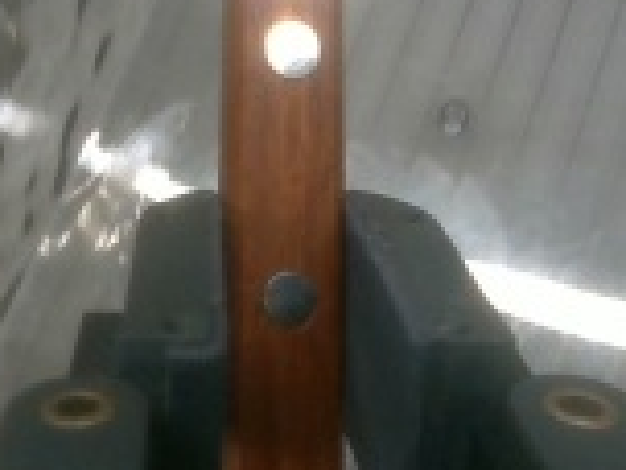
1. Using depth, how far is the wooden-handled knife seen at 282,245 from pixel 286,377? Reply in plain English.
They're about 13 mm apart.
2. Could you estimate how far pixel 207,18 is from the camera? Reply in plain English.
Close to 207 mm.
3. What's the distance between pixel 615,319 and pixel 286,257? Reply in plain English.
It's about 125 mm.
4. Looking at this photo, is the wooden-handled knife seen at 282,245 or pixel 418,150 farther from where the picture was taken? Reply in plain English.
I think pixel 418,150.
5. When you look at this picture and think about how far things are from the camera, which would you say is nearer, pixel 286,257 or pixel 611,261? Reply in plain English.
Pixel 286,257 is nearer.
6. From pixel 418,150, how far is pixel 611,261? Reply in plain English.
Approximately 46 mm.
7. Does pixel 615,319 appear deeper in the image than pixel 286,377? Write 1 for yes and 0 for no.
1
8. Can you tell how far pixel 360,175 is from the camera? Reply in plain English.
Its depth is about 199 mm.
